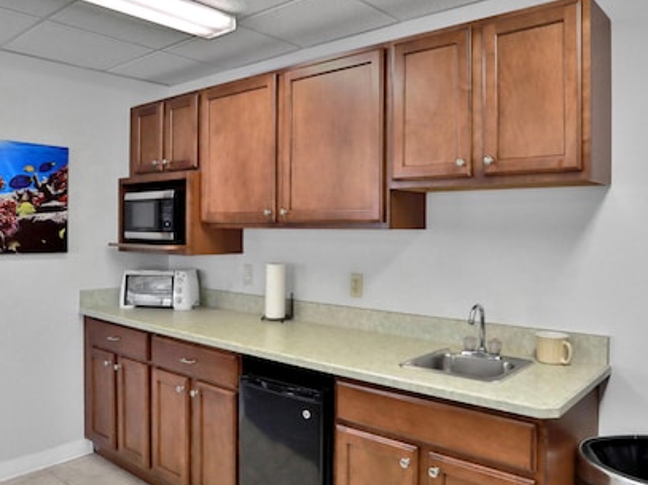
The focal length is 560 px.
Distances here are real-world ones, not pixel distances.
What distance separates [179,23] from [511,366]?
212 cm

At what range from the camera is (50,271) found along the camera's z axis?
3472mm

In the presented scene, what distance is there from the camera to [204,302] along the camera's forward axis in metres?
3.78

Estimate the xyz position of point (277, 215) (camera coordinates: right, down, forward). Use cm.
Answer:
(-24, -14, 287)

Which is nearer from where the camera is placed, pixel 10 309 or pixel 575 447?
pixel 575 447

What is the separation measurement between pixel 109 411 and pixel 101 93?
6.69 ft

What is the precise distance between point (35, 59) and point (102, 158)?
71 cm

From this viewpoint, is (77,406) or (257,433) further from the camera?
(77,406)

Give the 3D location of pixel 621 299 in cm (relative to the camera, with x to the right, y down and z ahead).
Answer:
(115, 22, 218)

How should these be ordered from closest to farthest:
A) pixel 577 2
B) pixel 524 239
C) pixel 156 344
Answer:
pixel 577 2 < pixel 524 239 < pixel 156 344

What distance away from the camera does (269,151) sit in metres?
2.89

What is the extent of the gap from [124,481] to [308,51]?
2695 millimetres

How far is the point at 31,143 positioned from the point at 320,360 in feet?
7.60

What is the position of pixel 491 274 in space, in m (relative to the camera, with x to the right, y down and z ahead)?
(0.75, 0.14, 2.52)

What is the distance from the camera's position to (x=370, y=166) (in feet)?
8.17

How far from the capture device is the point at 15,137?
10.8 feet

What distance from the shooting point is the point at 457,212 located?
2.62 meters

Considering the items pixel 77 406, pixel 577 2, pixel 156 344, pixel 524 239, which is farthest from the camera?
pixel 77 406

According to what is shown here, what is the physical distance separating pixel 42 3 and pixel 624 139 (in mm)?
2563

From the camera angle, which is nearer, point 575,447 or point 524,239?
point 575,447

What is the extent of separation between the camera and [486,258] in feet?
8.31

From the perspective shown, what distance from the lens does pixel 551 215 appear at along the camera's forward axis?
2355mm

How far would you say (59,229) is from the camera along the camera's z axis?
350cm
